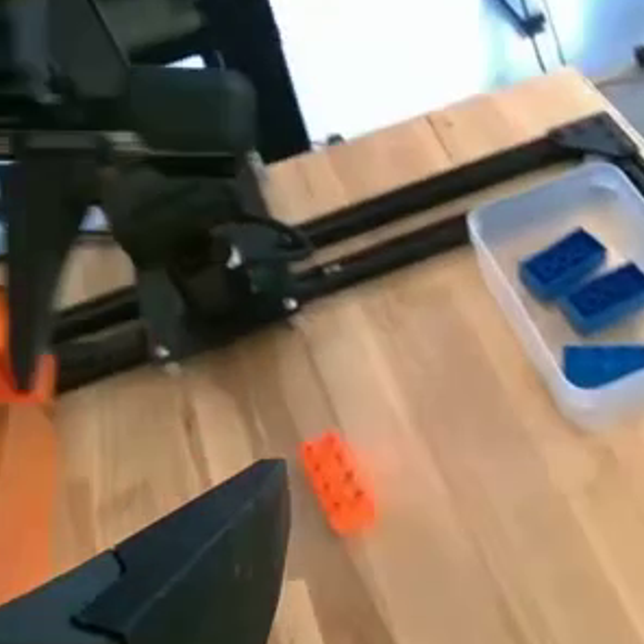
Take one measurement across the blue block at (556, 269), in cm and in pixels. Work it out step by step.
Real size ≈ 6.7 cm
Endpoints: (527, 286), (600, 244)
Size in the image = √((600 − 527)² + (286 − 244)²) = 84 px
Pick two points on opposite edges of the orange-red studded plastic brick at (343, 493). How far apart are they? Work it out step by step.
Real size ≈ 6.9 cm
Endpoints: (315, 437), (360, 527)
Size in the image = √((360 − 315)² + (527 − 437)²) = 101 px
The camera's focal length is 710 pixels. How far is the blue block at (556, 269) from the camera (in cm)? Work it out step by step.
Depth = focal length × real size ÷ size in the image = 710 × 6.7 ÷ 84 = 56.6 cm
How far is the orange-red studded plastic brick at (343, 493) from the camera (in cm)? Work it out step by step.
Depth = focal length × real size ÷ size in the image = 710 × 6.9 ÷ 101 = 48.5 cm
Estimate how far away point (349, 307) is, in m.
0.58
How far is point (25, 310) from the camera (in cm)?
23.0
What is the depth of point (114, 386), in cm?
56.1
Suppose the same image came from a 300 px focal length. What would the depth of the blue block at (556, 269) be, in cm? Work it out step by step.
Depth = focal length × real size ÷ size in the image = 300 × 6.7 ÷ 84 = 23.9 cm
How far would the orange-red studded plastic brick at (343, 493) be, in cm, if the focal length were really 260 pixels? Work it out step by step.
Depth = focal length × real size ÷ size in the image = 260 × 6.9 ÷ 101 = 17.8 cm
